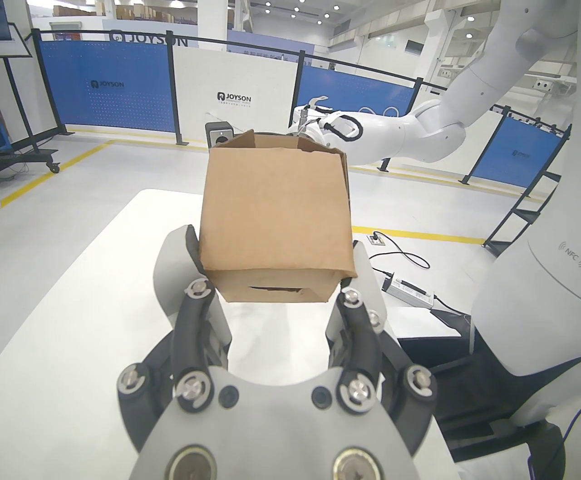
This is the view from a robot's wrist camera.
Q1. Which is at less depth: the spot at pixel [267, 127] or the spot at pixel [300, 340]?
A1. spot at pixel [300, 340]

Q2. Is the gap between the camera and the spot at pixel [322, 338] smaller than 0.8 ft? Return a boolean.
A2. False

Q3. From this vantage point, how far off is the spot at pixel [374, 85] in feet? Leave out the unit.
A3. 8.2

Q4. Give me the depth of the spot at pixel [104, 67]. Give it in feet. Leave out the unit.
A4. 7.3

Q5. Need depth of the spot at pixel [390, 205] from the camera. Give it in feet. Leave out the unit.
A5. 7.4

